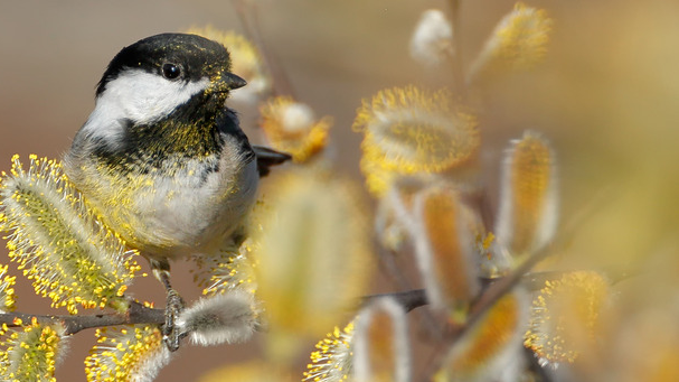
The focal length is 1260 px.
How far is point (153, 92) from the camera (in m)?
0.32
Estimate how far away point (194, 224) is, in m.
0.31
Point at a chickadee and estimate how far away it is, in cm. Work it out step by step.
Position in the image: (169, 155)
Edges: (162, 34), (178, 345)
Apparent size = √((178 − 162)² + (345 − 34)²) = 311 px
Physical size ≈ 7.8 cm
Distance from the camera = focal length × physical size / apparent size = 1260 × 7.8 / 311 = 31.6 cm
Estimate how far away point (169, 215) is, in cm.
31.3
